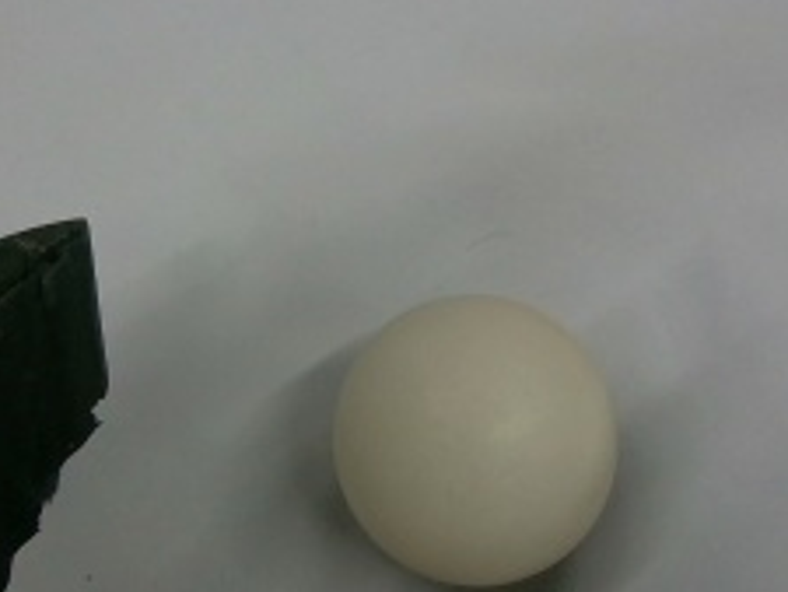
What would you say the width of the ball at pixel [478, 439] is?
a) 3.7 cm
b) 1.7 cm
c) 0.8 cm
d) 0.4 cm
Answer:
a)
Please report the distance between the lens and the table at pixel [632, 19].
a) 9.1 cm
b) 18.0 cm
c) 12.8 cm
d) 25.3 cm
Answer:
b)
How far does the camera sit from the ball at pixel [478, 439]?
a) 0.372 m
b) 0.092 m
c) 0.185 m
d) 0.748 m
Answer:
b)
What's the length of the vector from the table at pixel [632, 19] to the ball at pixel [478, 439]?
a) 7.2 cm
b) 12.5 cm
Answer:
b)
